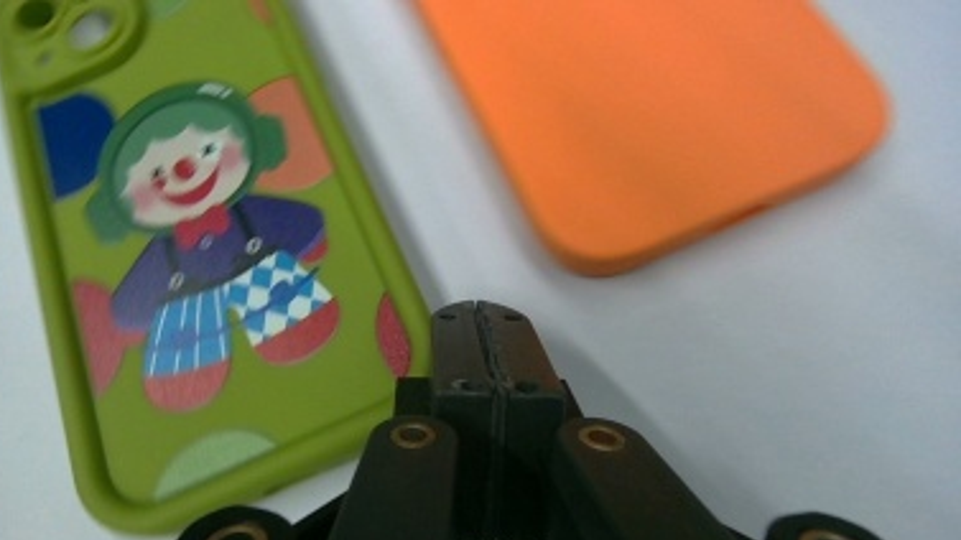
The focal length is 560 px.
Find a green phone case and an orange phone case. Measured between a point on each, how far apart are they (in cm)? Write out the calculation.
Green phone case: at (200, 255), depth ≈ 12.2 cm
Orange phone case: at (658, 115), depth ≈ 11.5 cm
Offset in the image plane ≈ 10.2 cm
Depth offset = 12.2 - 11.5 = 0.7 cm
Total distance = √(offset in the image plane² + depth offset²) = √(10.2² + 0.7²) = 10.2 cm
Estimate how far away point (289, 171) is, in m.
0.125
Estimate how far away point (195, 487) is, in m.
0.108
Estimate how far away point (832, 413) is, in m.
0.104
